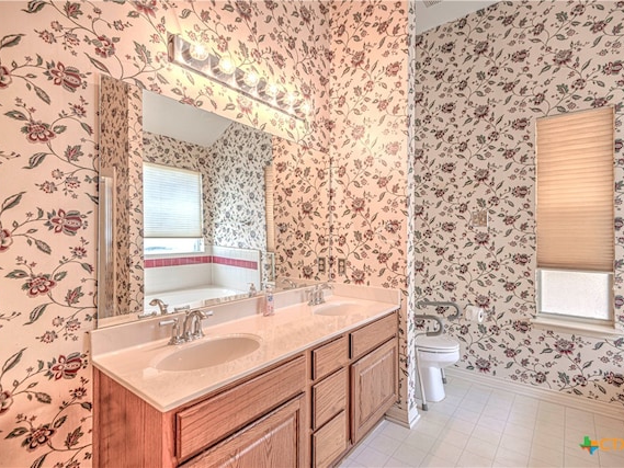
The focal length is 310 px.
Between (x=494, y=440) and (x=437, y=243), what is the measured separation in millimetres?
1524

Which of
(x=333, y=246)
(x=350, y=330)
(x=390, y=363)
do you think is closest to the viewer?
(x=350, y=330)

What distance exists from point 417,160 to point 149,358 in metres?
2.66

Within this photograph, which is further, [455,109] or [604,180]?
[455,109]

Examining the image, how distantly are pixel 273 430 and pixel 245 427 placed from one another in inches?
6.0

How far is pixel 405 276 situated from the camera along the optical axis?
2071 millimetres

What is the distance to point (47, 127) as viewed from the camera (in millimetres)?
1113

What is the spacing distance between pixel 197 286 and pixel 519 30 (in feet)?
10.0

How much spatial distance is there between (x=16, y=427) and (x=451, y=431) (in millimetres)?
2206

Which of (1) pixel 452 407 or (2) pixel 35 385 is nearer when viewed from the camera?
(2) pixel 35 385

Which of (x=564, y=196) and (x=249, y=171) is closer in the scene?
(x=249, y=171)

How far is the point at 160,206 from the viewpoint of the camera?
1.44 metres

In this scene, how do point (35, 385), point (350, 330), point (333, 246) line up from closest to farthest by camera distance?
point (35, 385), point (350, 330), point (333, 246)

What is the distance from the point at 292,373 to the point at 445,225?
2.10 meters

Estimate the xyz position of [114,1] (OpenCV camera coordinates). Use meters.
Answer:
(-0.79, -0.93, 1.27)

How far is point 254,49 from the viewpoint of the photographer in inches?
72.7

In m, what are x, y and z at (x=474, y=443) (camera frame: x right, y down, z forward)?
(1.00, 1.29, 1.88)

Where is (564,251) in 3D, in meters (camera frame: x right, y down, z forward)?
(1.93, 0.13, 2.31)

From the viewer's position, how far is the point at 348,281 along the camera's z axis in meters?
2.33

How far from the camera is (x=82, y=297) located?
1192mm

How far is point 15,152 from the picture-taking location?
1.05 metres

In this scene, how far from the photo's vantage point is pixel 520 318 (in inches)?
96.5

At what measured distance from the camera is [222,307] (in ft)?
5.31
